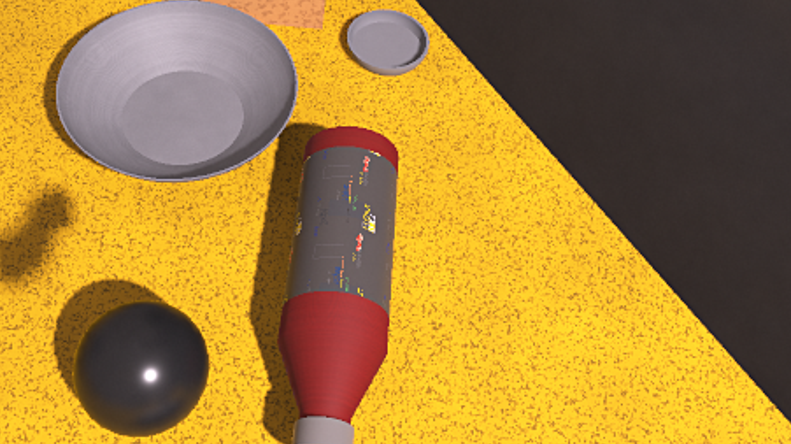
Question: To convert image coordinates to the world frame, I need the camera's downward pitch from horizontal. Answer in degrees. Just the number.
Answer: 57

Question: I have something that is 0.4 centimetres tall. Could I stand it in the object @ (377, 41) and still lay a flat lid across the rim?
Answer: Yes

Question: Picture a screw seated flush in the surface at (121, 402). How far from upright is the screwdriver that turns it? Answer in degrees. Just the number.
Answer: 52

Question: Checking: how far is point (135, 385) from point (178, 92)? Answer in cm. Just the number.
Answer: 23.1

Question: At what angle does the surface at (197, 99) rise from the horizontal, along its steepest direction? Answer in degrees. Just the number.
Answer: 0

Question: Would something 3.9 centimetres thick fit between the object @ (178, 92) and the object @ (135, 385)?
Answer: Yes

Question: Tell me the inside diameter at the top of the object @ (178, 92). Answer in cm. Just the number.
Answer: 14.6

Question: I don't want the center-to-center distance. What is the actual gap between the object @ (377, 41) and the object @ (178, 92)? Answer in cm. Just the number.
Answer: 5.8

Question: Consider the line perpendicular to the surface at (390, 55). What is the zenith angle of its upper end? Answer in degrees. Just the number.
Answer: 0

